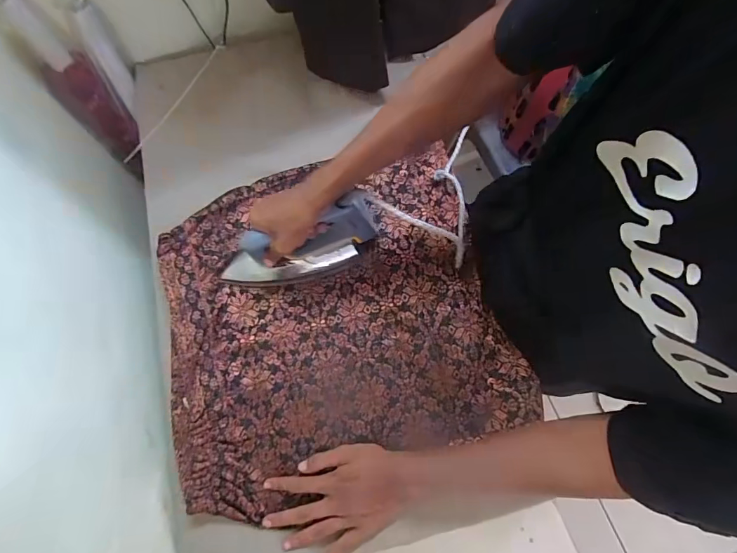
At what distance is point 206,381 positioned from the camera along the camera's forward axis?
1.761 feet

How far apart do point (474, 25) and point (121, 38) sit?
0.613 metres

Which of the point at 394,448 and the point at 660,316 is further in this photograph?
the point at 394,448

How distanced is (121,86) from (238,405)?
57.2 centimetres

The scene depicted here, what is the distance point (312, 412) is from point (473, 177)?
1300 mm

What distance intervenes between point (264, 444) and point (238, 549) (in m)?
0.138

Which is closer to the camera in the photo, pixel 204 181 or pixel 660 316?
pixel 660 316

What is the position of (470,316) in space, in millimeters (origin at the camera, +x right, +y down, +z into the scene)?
(143, 56, 554)

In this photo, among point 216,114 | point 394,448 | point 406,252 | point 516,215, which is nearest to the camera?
point 516,215

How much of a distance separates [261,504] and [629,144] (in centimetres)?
55.1

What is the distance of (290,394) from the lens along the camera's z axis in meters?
0.542

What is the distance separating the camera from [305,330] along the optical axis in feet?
1.851

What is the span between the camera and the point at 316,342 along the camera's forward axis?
1.832ft

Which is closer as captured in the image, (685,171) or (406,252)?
(685,171)

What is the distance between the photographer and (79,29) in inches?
22.95

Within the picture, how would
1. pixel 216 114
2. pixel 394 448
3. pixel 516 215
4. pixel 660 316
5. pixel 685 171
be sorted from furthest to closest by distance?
pixel 216 114 > pixel 394 448 > pixel 516 215 > pixel 660 316 > pixel 685 171

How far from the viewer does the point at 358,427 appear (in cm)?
53.1

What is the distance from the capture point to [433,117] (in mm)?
370

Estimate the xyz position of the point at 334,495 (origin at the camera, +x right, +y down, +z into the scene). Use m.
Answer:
(-0.043, 0.273, 0.495)

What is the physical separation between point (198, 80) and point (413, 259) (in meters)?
0.461

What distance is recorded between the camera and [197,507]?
1.595 ft

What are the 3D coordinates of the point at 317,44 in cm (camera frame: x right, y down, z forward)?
(-8.8, -40.2, 68.6)

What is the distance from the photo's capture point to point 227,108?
0.673 meters
